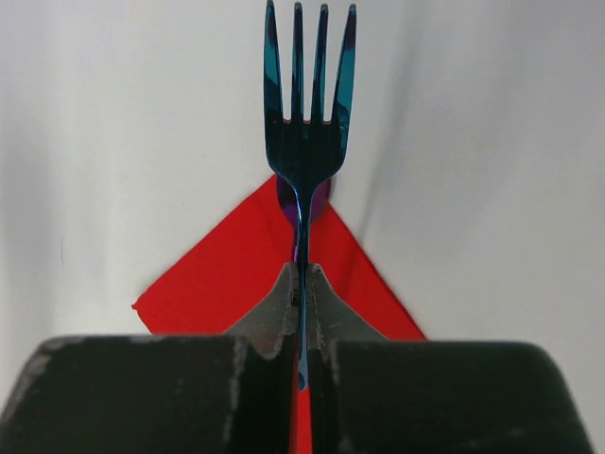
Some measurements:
the depth at the spot at pixel (476, 270), in inches? Answer in a sentence. -> The camera is 8.6 in from the spot at pixel (476, 270).
As seen in the photo, which lies farther from the camera: the spot at pixel (521, 163) or the spot at pixel (344, 253)? Answer in a sentence. -> The spot at pixel (344, 253) is further away.
Which is at a greater distance from the camera, the spot at pixel (237, 155) or the spot at pixel (577, 235)? Tell me briefly. -> Probably the spot at pixel (237, 155).
distance the spot at pixel (476, 270) and the spot at pixel (521, 163)
(Unit: inches) Answer in a sentence. -> It comes to 2.6 in.
From the camera, how far is the spot at pixel (582, 227), in inches? Answer in a sentence. -> That's 7.7 in.
How far off is the spot at pixel (131, 120) from whoever took this picture, in inches? Tell me briefly. -> About 11.8 in.
